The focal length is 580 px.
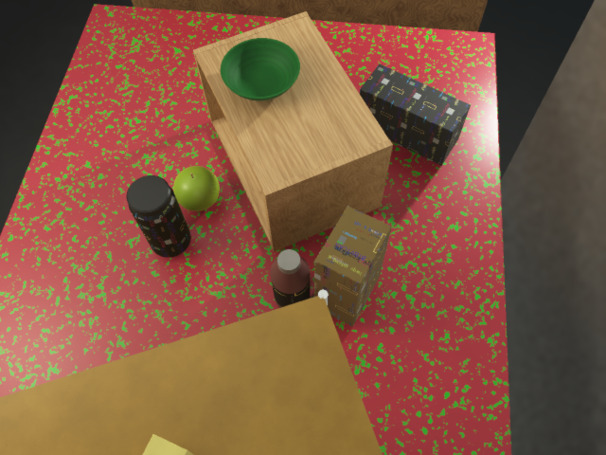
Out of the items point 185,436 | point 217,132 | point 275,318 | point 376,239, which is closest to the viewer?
point 185,436

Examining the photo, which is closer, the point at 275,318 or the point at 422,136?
the point at 275,318

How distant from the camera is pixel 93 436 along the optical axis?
558 mm

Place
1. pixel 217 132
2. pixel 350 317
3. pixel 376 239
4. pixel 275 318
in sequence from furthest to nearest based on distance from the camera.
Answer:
pixel 217 132, pixel 350 317, pixel 376 239, pixel 275 318

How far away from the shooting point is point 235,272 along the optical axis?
0.90m

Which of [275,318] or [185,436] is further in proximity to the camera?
[275,318]

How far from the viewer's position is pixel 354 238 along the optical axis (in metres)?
0.74

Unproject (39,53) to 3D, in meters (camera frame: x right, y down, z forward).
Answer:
(-0.971, -0.640, 2.155)

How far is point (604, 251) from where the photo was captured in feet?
2.96

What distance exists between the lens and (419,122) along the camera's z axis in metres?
0.93

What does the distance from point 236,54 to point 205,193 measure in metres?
0.21

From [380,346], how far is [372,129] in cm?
30.9

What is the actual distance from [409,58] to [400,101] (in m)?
0.21

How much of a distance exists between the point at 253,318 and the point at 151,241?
1.041ft

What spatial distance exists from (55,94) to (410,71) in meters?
1.47

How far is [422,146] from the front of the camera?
3.182 ft

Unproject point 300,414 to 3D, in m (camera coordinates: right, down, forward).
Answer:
(-0.002, 0.180, 0.564)

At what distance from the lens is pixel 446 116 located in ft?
3.00

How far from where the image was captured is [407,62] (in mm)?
1092

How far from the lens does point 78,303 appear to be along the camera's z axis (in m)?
0.88

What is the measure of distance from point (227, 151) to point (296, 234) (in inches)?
8.13

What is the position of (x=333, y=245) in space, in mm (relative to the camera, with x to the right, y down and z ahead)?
(39, 22, 734)

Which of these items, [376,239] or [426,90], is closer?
[376,239]
